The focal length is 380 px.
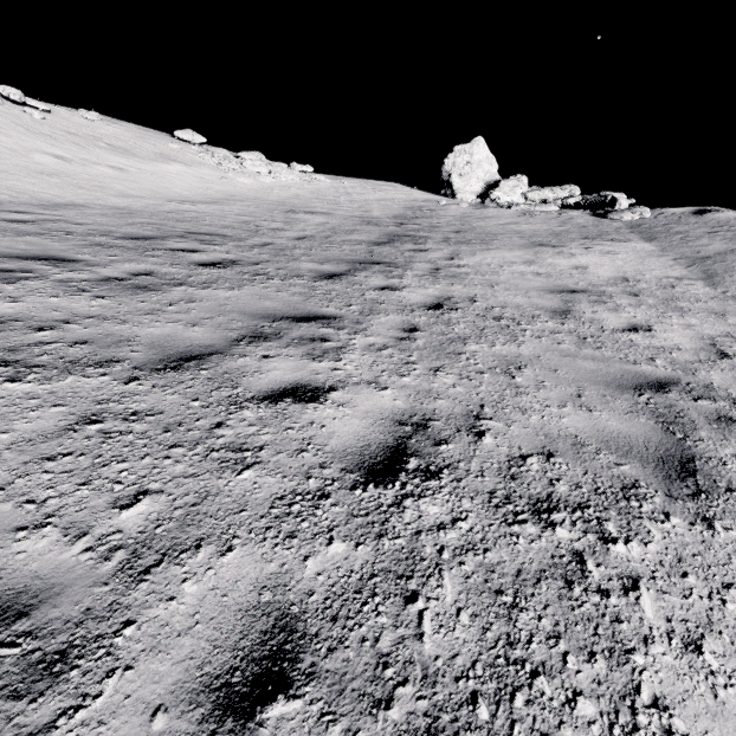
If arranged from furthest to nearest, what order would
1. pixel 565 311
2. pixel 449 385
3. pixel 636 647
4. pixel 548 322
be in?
1. pixel 565 311
2. pixel 548 322
3. pixel 449 385
4. pixel 636 647

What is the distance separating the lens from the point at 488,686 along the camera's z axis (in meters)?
1.42

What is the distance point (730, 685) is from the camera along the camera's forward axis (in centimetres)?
152

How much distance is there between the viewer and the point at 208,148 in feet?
64.2

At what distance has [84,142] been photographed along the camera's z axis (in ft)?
48.9

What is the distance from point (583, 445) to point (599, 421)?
20.4 inches

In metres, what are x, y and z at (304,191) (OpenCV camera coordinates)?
(-3.02, -8.43, 18.13)

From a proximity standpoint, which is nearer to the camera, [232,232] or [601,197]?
[232,232]

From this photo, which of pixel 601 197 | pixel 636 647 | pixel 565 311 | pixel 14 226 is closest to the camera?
pixel 636 647

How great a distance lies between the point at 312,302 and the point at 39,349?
3.18 m

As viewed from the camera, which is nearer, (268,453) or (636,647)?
(636,647)

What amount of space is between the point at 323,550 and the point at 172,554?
70 centimetres

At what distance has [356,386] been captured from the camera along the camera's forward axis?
343 centimetres

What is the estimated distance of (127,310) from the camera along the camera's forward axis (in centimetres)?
434

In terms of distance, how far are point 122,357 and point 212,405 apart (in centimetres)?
114

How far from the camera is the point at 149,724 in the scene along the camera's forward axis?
47.4 inches

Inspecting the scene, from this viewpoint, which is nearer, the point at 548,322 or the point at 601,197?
the point at 548,322

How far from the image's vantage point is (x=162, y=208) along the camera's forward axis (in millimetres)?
11411

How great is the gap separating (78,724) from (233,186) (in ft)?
62.1

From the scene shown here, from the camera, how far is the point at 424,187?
75.2ft

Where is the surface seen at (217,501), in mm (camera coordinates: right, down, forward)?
(-821, 724, 2046)

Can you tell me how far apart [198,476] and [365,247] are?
8.91 m

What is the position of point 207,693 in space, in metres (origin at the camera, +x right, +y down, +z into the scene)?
(-0.56, 1.13, 1.29)
